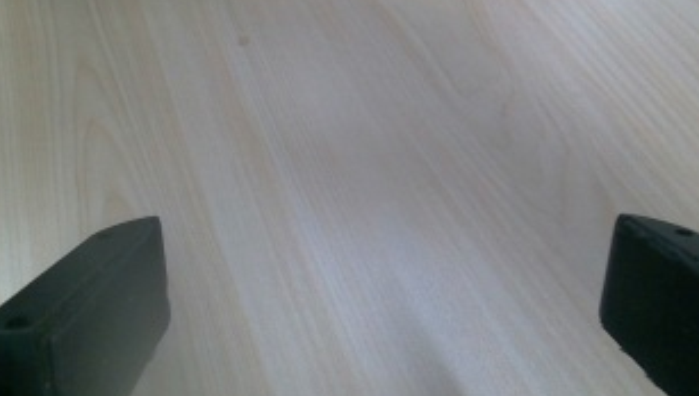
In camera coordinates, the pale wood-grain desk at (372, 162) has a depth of 21.2 centimetres.
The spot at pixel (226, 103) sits 22.9 centimetres from the camera.
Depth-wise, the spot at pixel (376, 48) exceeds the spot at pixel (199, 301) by 5.7 centimetres.
